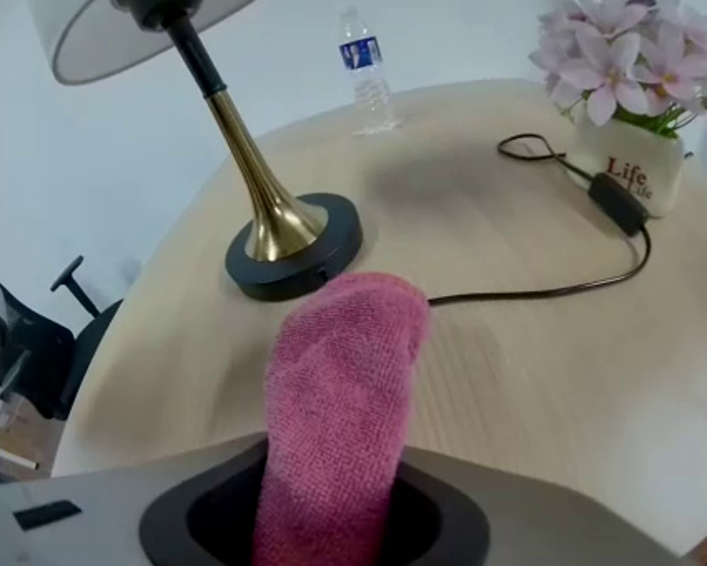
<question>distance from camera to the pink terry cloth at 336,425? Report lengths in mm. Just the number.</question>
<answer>69</answer>
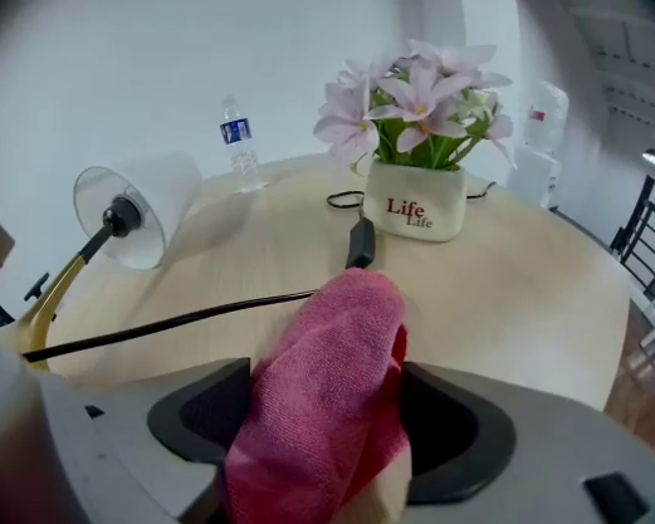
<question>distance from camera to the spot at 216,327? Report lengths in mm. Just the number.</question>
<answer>149</answer>
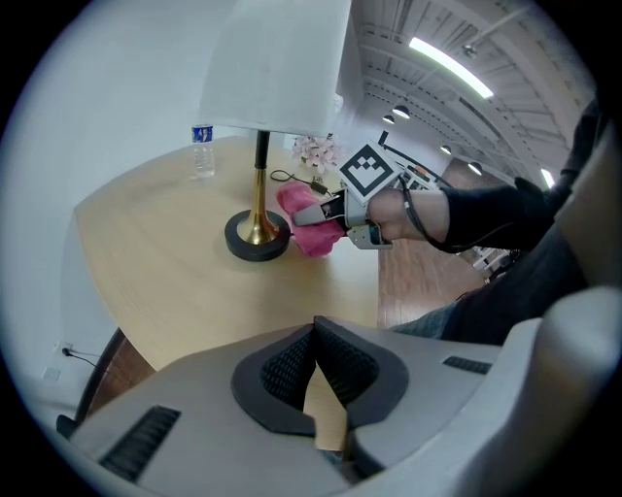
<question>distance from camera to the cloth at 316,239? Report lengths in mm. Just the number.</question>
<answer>267</answer>
